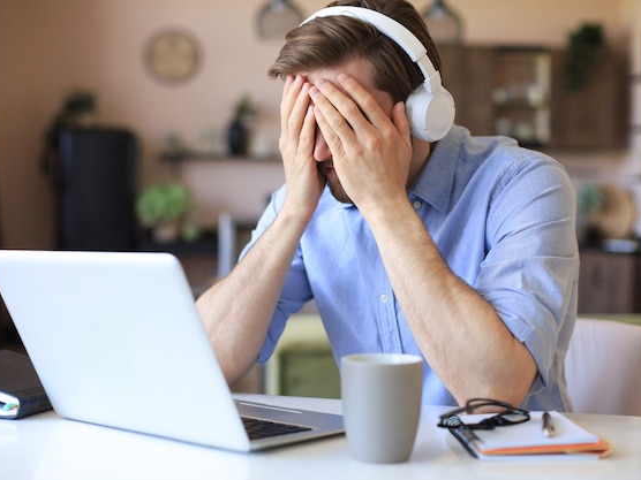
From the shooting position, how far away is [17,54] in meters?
6.58

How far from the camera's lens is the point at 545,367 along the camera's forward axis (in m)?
1.25

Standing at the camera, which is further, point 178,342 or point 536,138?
point 536,138

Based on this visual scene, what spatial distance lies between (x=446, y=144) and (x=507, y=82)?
227 inches

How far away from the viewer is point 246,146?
690 centimetres

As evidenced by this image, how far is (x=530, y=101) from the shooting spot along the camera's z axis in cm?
712

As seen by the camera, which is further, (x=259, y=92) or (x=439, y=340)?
(x=259, y=92)

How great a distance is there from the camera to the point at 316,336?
3.00 meters

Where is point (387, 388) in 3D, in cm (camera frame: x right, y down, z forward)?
(7, 15, 92)

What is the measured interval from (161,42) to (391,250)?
19.1ft

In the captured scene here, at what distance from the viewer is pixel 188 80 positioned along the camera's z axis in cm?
685

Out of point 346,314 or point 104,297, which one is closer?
point 104,297

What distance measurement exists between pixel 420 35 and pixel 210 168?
5503 millimetres

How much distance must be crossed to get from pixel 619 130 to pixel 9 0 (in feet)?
15.0

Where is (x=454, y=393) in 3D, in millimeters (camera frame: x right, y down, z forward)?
(175, 200, 1226)

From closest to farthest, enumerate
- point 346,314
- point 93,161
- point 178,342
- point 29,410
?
point 178,342 → point 29,410 → point 346,314 → point 93,161

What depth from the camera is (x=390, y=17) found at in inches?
58.4

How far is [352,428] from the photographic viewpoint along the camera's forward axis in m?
0.94

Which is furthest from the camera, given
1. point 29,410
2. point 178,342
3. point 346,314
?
point 346,314

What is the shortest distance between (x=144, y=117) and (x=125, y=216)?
0.83 m

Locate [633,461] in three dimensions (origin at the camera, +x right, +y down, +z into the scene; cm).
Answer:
(32, 23, 97)

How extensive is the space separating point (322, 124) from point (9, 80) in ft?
18.5

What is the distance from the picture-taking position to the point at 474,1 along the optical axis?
23.3 ft
